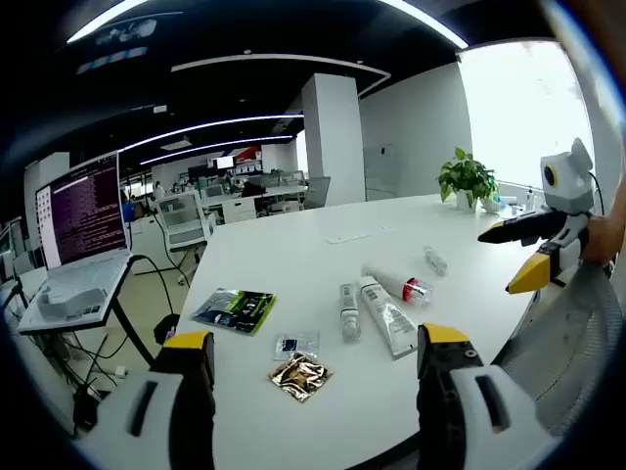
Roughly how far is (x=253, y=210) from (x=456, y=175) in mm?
2144

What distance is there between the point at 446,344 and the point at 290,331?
0.29 m

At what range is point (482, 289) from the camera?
0.34 meters

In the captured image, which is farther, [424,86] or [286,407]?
[424,86]

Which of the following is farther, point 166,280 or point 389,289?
point 166,280

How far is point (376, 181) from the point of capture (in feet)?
12.44

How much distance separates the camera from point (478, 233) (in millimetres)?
648

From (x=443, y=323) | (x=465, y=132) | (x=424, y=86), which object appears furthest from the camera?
(x=424, y=86)

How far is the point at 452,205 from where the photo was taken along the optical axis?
1184mm

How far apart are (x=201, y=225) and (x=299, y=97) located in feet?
11.75

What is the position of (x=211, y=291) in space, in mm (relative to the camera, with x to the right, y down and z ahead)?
(-255, 136, 446)

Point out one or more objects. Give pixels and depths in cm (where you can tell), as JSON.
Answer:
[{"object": "green packet", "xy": [235, 308], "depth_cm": 37.5}, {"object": "small clear bottle", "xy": [434, 260]}, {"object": "smaller grey-white tube", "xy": [349, 311], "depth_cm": 31.4}, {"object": "white worktop", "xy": [294, 264], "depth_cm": 56.3}, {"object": "large white tube", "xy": [386, 315], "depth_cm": 30.4}, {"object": "gold sachet", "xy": [299, 377], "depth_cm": 22.6}]

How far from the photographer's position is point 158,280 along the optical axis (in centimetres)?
194.2

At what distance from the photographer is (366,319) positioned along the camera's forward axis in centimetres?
32.9

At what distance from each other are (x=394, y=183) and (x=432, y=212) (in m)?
2.61

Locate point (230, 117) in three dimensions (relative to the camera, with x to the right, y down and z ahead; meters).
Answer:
(-2.058, -2.812, 4.066)

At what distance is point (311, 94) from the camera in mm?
2778

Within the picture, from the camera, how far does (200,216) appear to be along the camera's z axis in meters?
1.70
